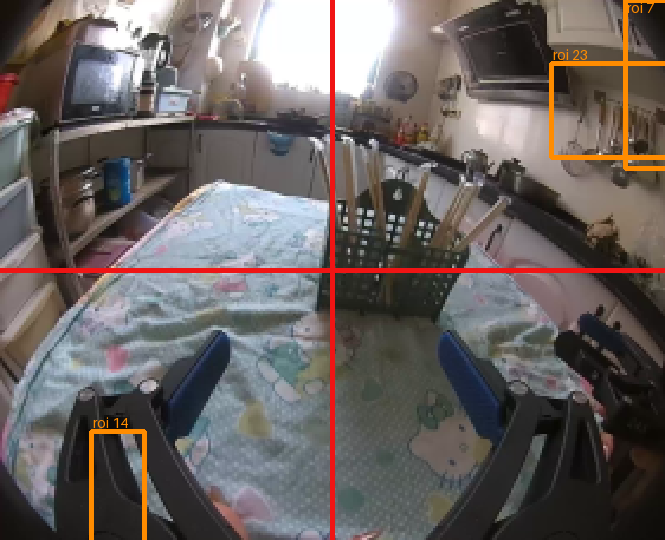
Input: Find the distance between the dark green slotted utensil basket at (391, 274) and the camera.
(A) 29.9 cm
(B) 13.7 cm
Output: A
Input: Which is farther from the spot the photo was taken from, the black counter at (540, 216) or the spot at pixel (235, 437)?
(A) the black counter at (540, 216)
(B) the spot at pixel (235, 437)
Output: A
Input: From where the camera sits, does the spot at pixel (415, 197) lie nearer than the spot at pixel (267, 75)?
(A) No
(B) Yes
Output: B
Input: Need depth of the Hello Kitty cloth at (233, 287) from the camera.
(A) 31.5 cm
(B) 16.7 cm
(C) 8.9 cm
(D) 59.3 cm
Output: A
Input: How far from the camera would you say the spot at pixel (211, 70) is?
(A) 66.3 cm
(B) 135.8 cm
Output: B
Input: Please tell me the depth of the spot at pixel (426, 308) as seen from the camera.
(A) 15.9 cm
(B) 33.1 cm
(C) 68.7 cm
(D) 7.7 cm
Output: B
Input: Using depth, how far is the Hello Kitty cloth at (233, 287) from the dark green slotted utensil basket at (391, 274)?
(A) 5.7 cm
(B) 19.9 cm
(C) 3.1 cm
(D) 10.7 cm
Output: B
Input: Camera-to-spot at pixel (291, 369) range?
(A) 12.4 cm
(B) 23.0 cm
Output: B
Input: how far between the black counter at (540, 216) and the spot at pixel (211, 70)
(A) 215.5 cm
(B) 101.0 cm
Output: A
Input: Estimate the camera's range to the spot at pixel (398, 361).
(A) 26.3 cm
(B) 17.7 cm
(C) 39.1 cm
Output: A
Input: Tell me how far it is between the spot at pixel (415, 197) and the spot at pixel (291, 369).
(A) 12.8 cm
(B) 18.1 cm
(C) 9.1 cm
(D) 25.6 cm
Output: D
